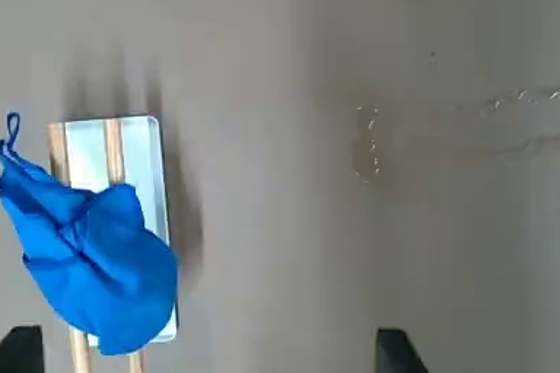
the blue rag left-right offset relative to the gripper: 0.11m to the left
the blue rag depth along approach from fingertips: 0.28m
